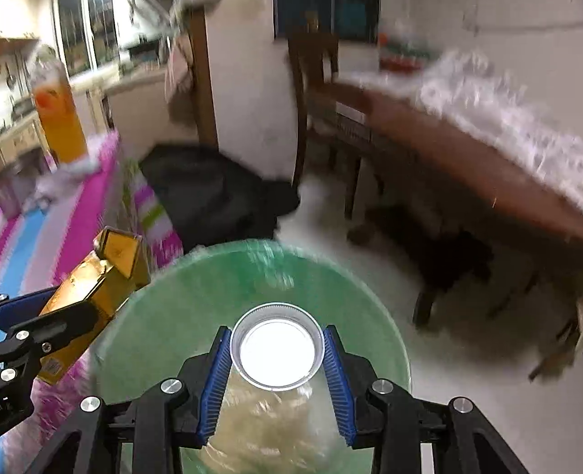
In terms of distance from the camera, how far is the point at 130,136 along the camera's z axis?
1.387m

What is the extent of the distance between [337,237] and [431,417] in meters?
1.320

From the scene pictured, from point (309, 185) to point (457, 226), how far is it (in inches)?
54.24

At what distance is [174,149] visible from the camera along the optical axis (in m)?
1.440

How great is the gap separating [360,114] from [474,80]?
0.909 m

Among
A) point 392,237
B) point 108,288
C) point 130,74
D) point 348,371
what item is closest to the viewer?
point 348,371

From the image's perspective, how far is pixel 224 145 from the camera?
1.472 meters

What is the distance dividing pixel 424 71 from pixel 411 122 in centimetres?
97.3

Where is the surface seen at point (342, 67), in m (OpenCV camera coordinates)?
(0.318, -1.038, 1.453)

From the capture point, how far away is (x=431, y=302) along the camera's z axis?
937 mm

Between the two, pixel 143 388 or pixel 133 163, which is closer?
pixel 143 388

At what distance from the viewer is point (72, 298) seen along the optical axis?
11.6 centimetres

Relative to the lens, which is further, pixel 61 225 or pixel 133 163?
pixel 133 163

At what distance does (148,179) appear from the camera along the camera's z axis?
127.3 centimetres

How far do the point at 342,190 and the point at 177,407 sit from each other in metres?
1.671

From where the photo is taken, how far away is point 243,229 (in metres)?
1.303

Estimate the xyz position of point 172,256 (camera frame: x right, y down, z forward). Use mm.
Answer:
(-390, 61, 855)

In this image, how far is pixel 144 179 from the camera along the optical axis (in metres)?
0.746

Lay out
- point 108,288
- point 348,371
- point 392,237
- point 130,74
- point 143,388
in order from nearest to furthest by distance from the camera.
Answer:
point 348,371, point 108,288, point 143,388, point 392,237, point 130,74

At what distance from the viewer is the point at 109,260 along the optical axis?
0.430 ft

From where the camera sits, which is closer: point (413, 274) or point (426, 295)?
point (426, 295)

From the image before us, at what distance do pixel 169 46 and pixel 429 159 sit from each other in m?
1.674

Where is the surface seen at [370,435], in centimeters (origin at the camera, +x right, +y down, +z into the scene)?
(2.2, 5.3, 5.9)
